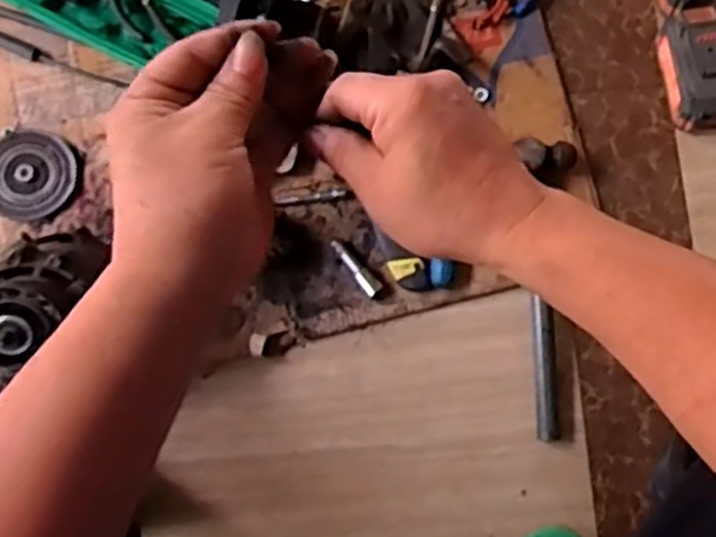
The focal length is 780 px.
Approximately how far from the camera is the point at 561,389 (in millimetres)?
848

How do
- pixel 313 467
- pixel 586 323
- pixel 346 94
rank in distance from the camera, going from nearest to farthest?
pixel 586 323 < pixel 346 94 < pixel 313 467

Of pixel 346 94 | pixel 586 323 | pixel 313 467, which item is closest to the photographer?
pixel 586 323

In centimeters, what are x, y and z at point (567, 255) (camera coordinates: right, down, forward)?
(9.2, -0.6, 33.2)

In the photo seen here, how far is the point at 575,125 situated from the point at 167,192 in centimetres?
65.6

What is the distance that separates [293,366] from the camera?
35.24 inches

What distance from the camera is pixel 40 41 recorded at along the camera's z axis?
3.270 ft

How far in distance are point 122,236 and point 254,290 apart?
1.823 ft

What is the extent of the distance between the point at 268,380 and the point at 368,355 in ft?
0.363

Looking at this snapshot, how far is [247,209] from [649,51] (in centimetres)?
71.5

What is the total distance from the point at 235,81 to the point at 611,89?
2.133 ft

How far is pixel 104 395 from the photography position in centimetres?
36.0

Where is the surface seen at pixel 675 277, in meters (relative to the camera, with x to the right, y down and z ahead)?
(0.137, 0.004, 0.319)

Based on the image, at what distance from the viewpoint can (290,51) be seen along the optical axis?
15.01 inches

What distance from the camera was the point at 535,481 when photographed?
0.842 m

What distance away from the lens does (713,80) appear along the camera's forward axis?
81.0cm

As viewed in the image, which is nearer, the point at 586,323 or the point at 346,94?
the point at 586,323

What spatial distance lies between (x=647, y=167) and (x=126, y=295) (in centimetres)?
69.1

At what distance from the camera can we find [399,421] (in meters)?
0.880

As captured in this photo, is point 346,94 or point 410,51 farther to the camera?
point 410,51

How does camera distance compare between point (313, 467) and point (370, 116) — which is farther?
point (313, 467)

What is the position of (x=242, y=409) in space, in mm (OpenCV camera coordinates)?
(-118, 151, 891)

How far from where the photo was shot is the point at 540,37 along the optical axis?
0.916 m
